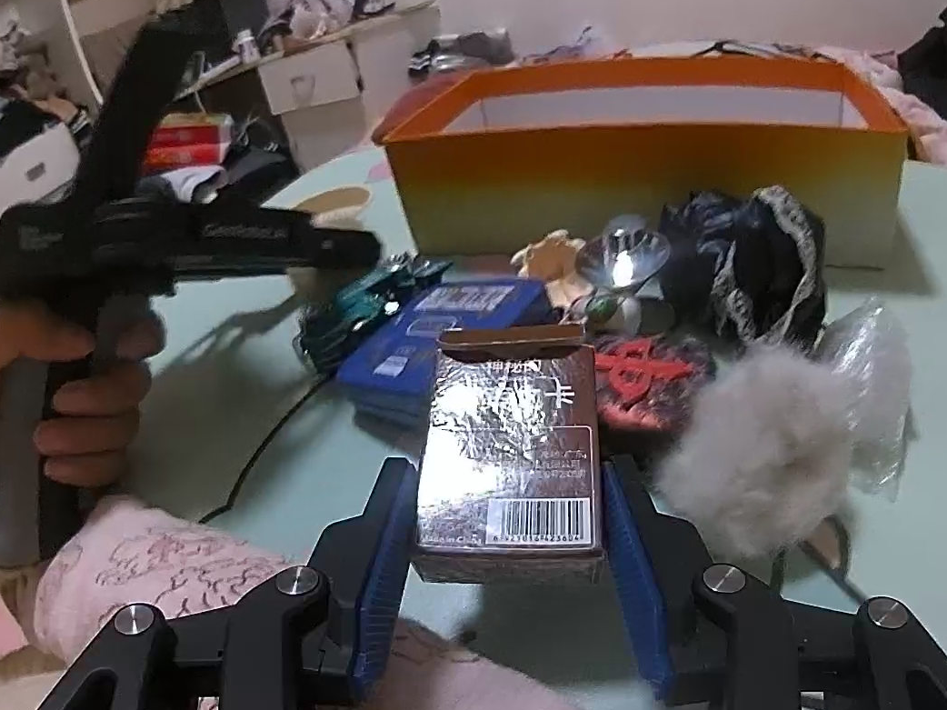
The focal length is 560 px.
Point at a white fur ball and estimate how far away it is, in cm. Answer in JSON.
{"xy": [762, 448], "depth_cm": 11.6}
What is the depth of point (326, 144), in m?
1.511
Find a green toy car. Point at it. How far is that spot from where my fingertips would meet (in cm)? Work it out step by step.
Where the fingertips would meet: pixel (510, 483), depth ≈ 12.9 cm
Green toy car: pixel (362, 303), depth ≈ 21.9 cm
Ahead = object depth - fingertip depth = 21.9 - 12.9 = 9.0 cm
Right of the fingertips ≈ -5.9 cm
Down from the fingertips ≈ -4.7 cm
Distance = √(ahead² + right² + down²) = √(9.0² + (-5.9)² + (-4.7)²) = 11.7 cm
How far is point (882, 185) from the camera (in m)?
0.190
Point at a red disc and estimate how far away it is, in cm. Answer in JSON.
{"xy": [644, 374], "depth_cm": 15.1}
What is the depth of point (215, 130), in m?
1.526
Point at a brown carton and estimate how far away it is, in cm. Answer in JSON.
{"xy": [512, 428], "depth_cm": 11.8}
